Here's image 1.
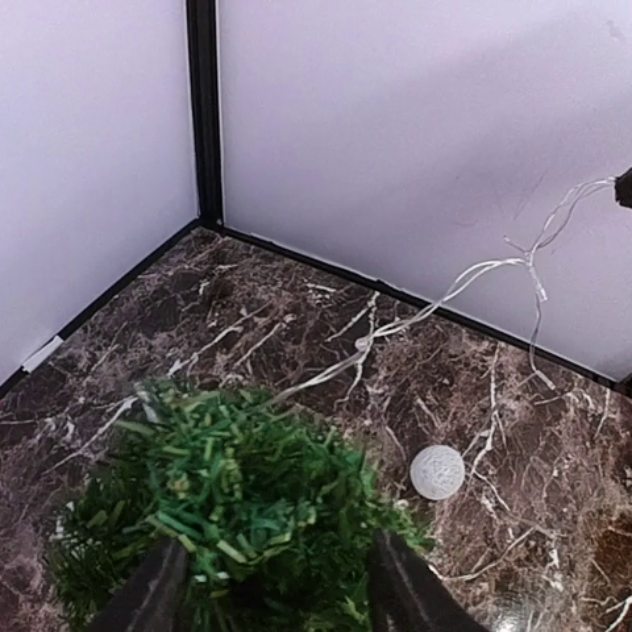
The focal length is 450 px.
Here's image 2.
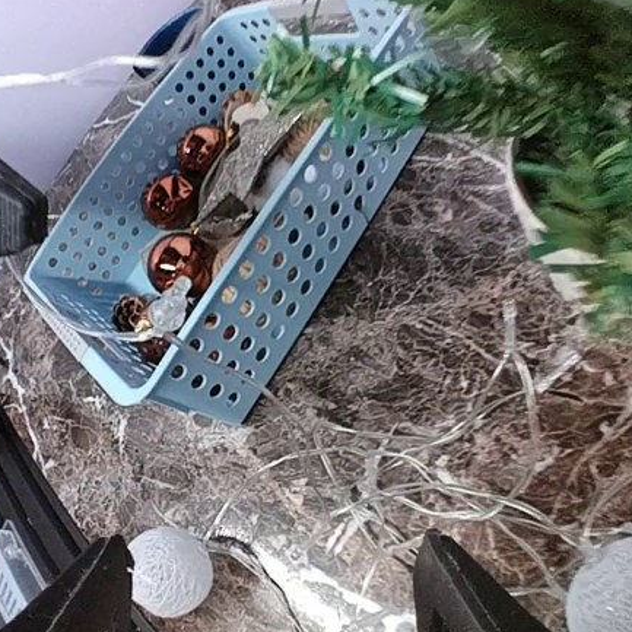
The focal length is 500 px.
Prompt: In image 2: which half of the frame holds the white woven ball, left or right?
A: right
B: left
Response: B: left

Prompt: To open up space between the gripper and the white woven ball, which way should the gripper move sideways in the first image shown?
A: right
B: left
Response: B: left

